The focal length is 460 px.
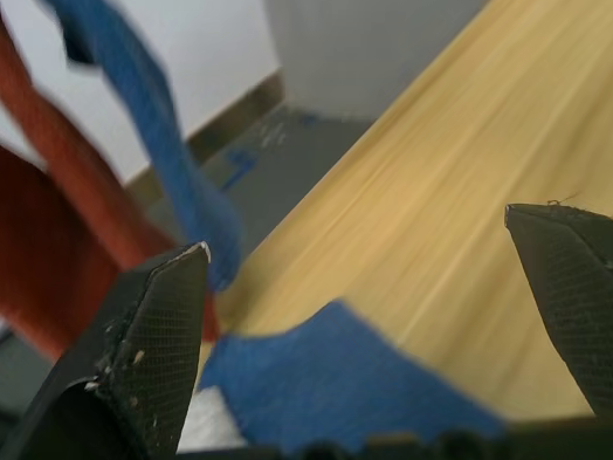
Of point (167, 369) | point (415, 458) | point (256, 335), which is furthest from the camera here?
point (256, 335)

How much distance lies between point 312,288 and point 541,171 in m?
0.155

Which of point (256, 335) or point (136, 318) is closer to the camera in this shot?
point (136, 318)

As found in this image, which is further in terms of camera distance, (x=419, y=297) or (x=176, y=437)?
(x=419, y=297)

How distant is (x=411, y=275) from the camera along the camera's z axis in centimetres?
24.9

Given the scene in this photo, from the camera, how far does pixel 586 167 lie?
266 mm

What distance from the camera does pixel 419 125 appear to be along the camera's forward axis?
1.016ft

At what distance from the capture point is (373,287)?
24.7 cm

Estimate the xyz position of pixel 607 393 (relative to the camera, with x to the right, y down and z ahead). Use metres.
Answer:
(0.047, 0.026, 0.070)

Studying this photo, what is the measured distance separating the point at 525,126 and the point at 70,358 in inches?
11.85

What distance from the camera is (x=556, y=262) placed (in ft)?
0.273

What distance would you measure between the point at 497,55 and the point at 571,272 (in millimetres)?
305

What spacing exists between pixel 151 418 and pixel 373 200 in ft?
0.737

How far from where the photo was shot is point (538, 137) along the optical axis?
287 millimetres

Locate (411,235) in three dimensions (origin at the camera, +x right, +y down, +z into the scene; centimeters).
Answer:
(6.1, 0.3, 26.4)

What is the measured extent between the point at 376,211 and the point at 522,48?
0.181m

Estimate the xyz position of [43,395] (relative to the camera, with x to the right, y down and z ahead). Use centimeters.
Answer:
(-3.4, 2.1, 6.1)

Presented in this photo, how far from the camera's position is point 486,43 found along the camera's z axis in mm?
340

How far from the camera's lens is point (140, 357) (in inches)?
2.72

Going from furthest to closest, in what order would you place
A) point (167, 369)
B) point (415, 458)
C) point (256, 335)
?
1. point (256, 335)
2. point (167, 369)
3. point (415, 458)

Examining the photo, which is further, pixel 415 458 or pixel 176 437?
pixel 176 437

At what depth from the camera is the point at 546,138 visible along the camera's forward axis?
0.285 meters

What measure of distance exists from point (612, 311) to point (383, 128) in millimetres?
259
